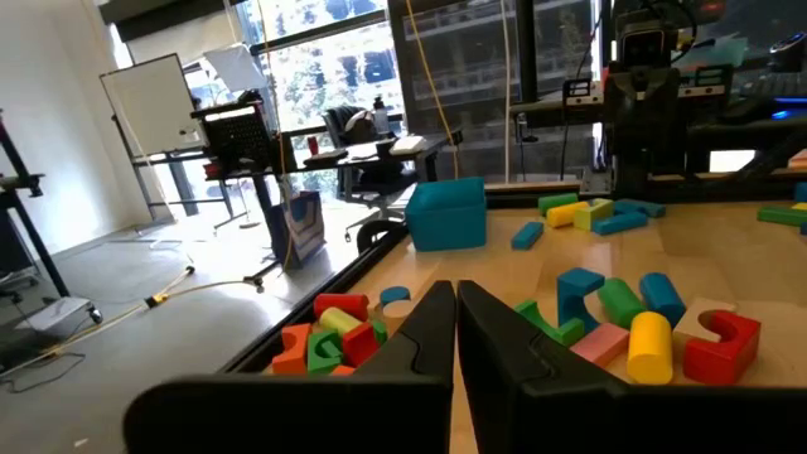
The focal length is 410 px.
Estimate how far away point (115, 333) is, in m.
2.514
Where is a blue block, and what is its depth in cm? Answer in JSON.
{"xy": [662, 300], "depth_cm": 36.5}
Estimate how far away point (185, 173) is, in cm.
426.1
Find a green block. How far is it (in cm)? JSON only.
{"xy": [621, 302], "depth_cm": 37.3}
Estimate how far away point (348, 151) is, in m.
2.497
